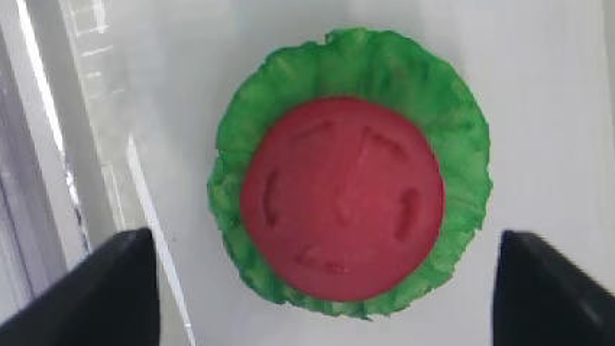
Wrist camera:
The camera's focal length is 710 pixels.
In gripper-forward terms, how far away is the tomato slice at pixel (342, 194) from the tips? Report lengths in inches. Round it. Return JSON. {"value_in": 6}
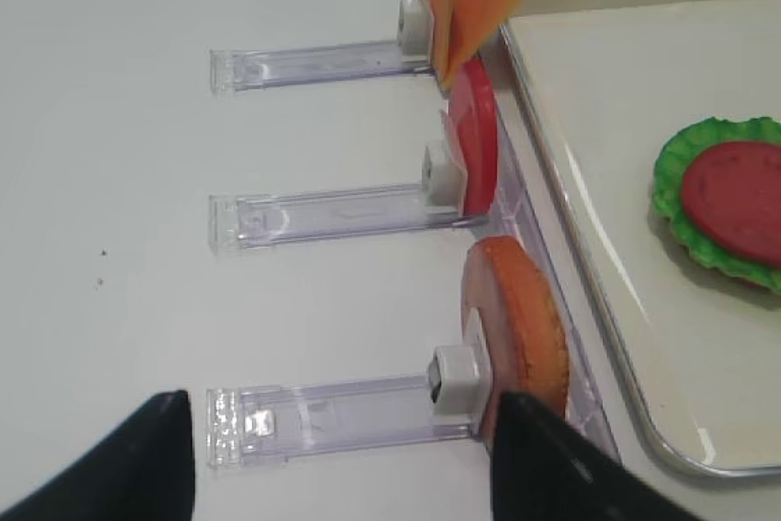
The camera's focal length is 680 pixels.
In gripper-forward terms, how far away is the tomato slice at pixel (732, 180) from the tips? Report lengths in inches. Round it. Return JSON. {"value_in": 10}
